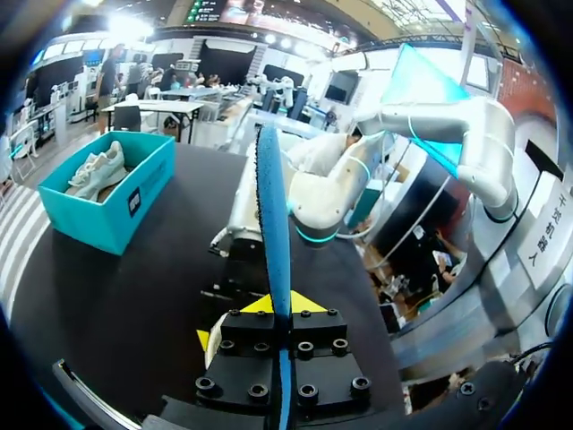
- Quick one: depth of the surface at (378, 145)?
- 0.482 m
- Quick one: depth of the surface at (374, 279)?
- 1.638 m
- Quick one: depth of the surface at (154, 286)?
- 0.286 m
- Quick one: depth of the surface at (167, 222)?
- 0.412 m
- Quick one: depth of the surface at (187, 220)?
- 0.444 m
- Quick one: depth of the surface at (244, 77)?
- 4.766 m
